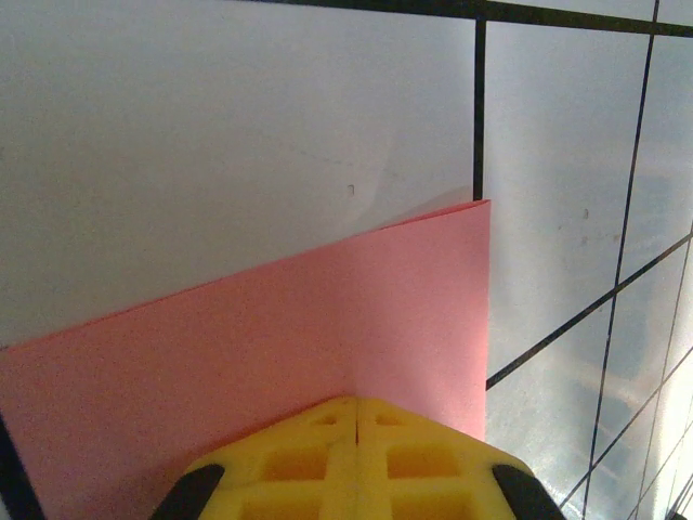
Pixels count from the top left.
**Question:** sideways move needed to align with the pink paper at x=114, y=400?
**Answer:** Roughly 3.5 centimeters to the left for the pink paper at x=114, y=400.

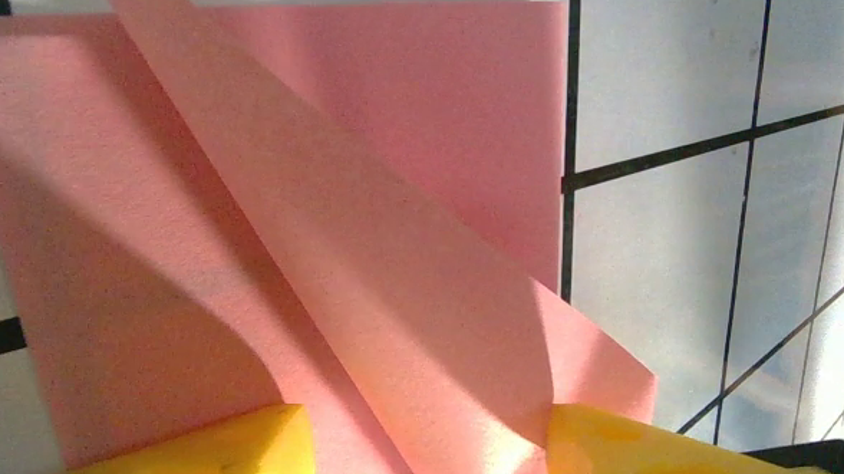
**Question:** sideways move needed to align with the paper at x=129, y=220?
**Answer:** Roughly 3.7 centimeters to the left for the paper at x=129, y=220.

